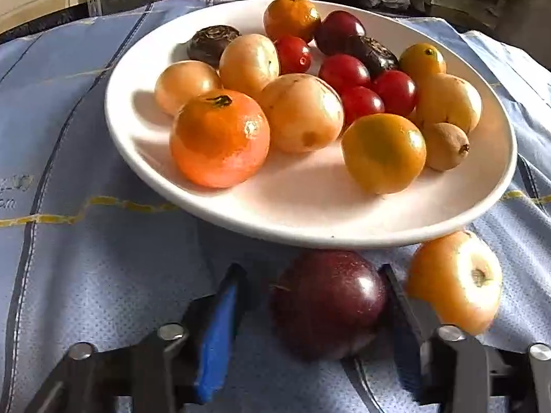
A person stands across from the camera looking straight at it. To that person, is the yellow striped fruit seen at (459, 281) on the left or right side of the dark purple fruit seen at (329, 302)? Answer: left
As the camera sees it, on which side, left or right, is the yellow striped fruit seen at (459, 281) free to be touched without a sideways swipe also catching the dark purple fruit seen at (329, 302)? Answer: right
